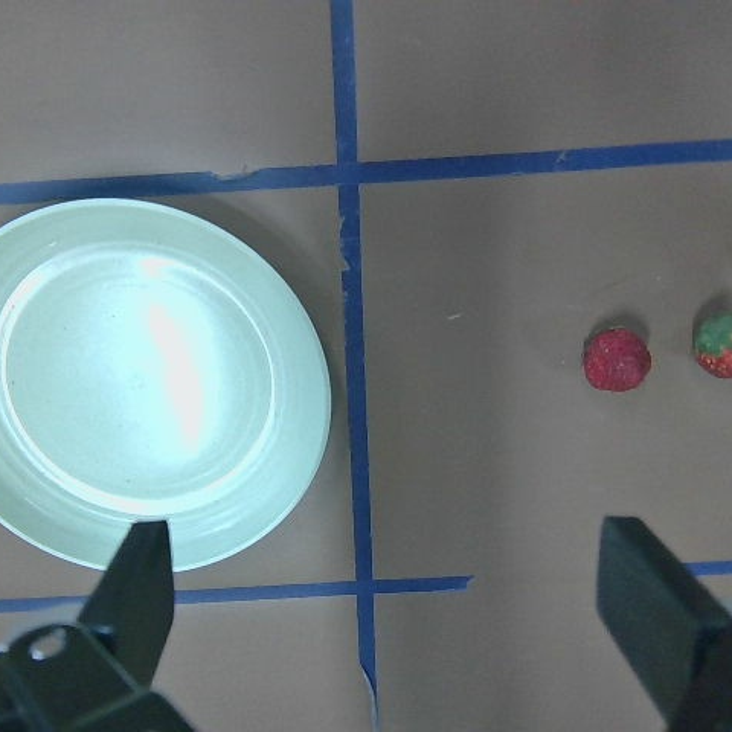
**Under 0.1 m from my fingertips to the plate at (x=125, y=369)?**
no

